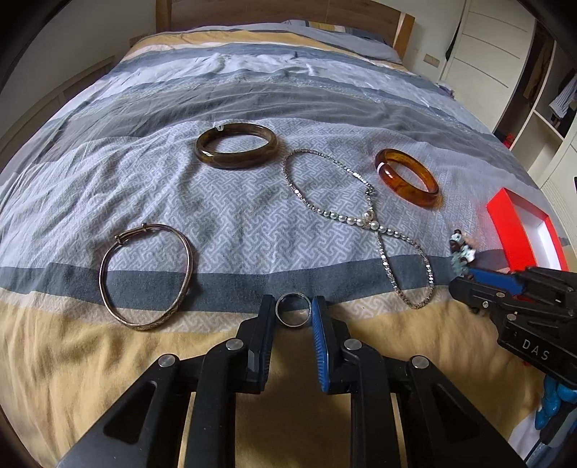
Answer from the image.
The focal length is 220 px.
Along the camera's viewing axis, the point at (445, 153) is 0.255 m out.
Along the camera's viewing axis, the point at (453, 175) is 0.223 m out.
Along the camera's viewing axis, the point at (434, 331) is 0.109 m out.
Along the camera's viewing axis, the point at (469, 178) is 0.231 m out.
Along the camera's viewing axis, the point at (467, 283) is 0.117 m out.
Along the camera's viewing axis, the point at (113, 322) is 0.090 m out.
